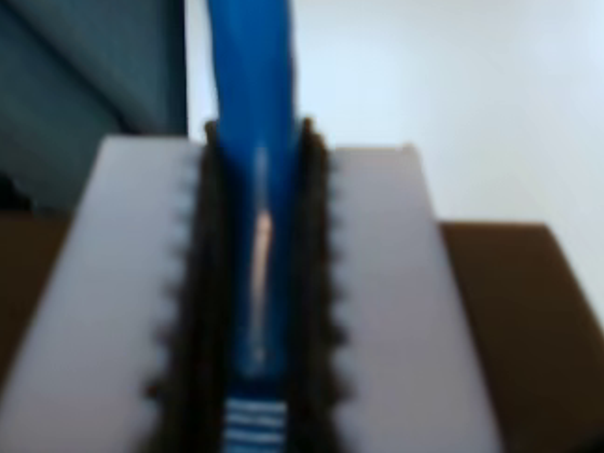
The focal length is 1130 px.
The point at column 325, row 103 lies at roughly 1.9 m from the camera.
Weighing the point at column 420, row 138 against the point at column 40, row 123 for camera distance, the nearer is the point at column 40, row 123.
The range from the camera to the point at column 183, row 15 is 1.9 m.
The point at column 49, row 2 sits 1.3 m from the camera.
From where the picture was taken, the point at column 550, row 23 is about 1.8 m away.
